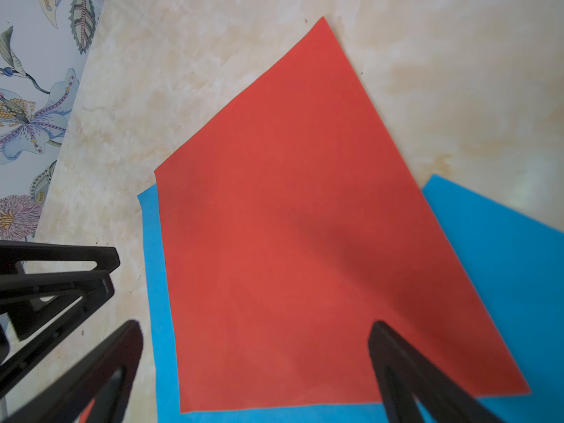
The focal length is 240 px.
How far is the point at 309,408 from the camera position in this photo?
0.126 metres

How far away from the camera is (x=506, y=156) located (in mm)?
105

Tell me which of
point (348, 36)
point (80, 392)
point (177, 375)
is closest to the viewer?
point (80, 392)

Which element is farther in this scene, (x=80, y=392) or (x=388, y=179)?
(x=388, y=179)

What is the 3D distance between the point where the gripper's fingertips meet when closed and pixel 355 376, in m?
0.055

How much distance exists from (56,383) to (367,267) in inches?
4.80

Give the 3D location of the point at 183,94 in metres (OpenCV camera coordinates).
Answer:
(-0.099, -0.108, 0.223)

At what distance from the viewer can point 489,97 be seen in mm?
111

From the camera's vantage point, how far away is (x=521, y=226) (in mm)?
100

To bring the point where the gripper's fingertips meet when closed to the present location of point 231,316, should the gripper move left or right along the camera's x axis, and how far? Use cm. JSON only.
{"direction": "left", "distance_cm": 2.5}

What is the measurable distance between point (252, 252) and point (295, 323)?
0.157ft

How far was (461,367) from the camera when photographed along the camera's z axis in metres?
0.102

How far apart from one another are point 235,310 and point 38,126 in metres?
0.518

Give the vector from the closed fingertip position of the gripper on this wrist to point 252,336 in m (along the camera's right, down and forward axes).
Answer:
(-0.009, 0.024, 0.052)

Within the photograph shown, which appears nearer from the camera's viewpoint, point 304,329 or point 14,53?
point 304,329

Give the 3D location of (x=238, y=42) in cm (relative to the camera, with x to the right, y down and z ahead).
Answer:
(-3.8, -13.3, 19.4)

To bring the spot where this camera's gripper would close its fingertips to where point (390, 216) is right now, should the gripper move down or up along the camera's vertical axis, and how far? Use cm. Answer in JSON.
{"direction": "up", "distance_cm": 4.6}

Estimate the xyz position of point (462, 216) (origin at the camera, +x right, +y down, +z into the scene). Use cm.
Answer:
(7.4, 0.2, 10.8)

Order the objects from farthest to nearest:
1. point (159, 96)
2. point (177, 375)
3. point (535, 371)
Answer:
point (159, 96) > point (177, 375) > point (535, 371)

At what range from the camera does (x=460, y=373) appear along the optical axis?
0.102 meters

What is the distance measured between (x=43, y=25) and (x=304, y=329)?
1.886 ft

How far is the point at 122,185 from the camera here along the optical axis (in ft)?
0.846

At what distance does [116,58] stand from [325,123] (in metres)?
0.363

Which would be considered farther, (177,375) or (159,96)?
(159,96)

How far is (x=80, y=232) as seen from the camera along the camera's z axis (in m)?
0.299

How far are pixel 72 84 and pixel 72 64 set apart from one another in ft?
0.107

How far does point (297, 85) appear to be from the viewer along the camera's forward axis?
0.517 feet
